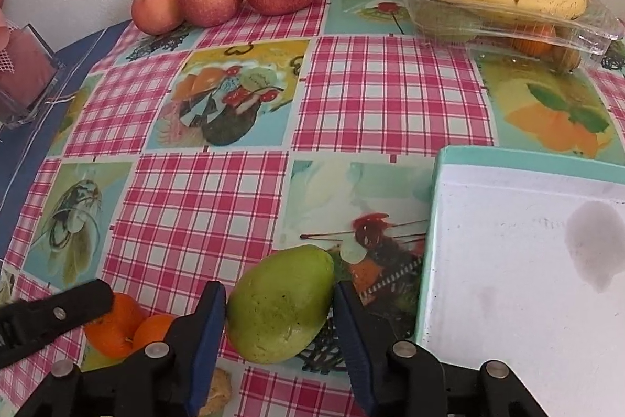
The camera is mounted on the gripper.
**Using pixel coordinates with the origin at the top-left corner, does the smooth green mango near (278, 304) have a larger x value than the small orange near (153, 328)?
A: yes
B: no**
A: yes

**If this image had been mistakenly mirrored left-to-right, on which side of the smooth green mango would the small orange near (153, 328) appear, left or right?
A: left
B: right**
B: right

